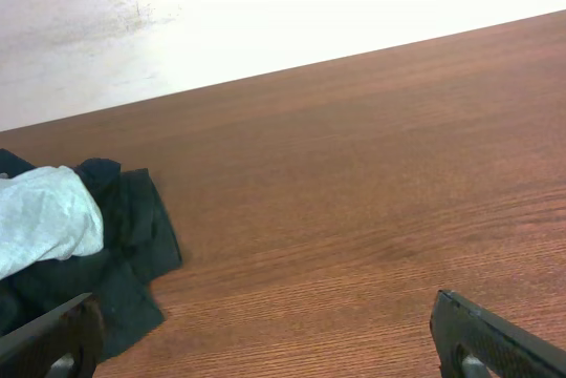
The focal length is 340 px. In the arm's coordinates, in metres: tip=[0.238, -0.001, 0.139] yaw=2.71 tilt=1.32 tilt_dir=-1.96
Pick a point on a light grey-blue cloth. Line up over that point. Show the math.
Light grey-blue cloth: pixel (24, 219)
Where the gripper would land: below the image
Offset right in the image ≈ -0.210 m
Offset up in the image ≈ 0.138 m
Image right, in the arm's axes = (cos(yaw), sin(yaw)) = (cos(2.71), sin(2.71)) = (-0.908, 0.418)
Image up, in the arm's axes = (-sin(yaw), cos(yaw)) = (-0.418, -0.908)
Move = offset right * image right + offset up * image up = -0.210 * (-0.908, 0.418) + 0.138 * (-0.418, -0.908) = (0.133, -0.213) m
New position = tip + move = (0.238, -0.001) + (0.133, -0.213) = (0.371, -0.214) m
Length of the move = sqrt(0.133^2 + (-0.213)^2) = 0.251 m
Lined up before the move (within 0.02 m)? 0.251 >= 0.02, so no
